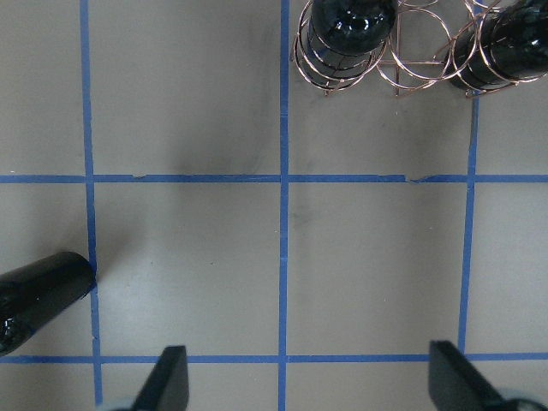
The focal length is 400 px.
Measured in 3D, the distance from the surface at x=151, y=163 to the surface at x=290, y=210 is 184mm.
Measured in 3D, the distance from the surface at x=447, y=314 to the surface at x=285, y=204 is 259mm.
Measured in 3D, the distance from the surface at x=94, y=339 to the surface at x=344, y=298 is 332mm.
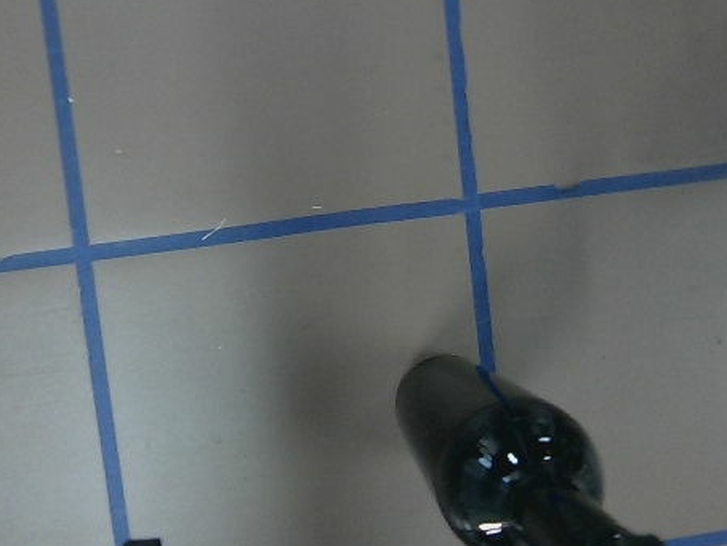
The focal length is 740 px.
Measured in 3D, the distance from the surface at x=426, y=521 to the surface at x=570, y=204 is 221mm.
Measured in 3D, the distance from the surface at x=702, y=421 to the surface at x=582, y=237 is 145mm.
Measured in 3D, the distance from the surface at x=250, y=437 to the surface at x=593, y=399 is 220mm.
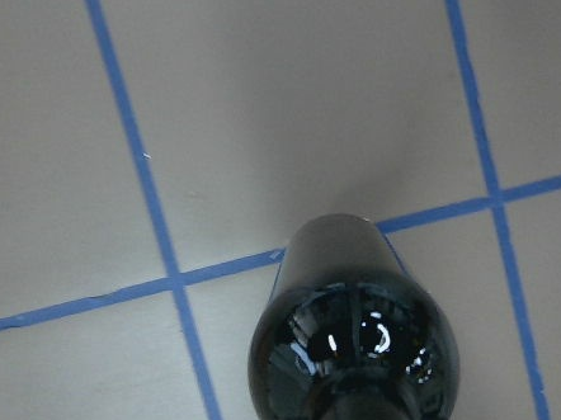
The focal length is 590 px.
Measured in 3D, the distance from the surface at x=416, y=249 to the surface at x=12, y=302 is 299mm.
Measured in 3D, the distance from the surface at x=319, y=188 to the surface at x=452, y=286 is 122mm.
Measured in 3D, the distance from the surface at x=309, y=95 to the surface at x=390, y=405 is 296mm.
